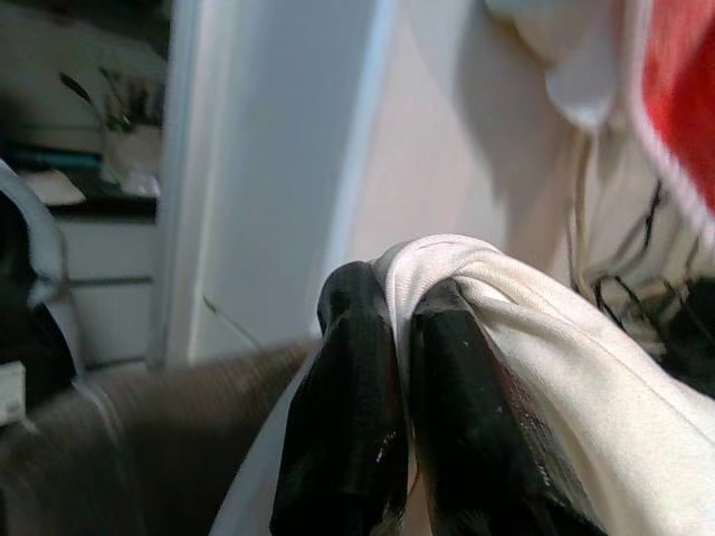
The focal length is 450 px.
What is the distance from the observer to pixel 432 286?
8.7cm

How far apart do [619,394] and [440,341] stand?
0.118ft

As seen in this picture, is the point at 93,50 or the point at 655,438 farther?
the point at 93,50

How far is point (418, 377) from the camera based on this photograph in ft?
0.23

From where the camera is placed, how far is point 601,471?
74 millimetres

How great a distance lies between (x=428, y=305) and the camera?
78 mm

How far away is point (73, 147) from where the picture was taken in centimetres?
91.9

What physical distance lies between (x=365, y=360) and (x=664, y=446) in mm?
53

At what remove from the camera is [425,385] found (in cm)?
6.9

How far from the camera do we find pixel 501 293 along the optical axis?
0.10 m

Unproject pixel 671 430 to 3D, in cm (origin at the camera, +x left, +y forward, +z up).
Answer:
(-5.3, 7.6, -2.8)

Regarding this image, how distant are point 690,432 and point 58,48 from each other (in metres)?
1.11

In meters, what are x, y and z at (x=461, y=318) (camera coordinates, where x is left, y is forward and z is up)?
(-0.017, 0.073, -0.009)

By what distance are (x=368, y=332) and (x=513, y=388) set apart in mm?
22

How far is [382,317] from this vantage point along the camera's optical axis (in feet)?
0.24

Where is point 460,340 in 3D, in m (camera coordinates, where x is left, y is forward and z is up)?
(-0.015, 0.068, -0.012)

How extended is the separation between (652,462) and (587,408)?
1.2 cm

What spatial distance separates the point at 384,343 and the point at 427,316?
0.034 ft

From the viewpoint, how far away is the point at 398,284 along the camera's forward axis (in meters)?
0.08
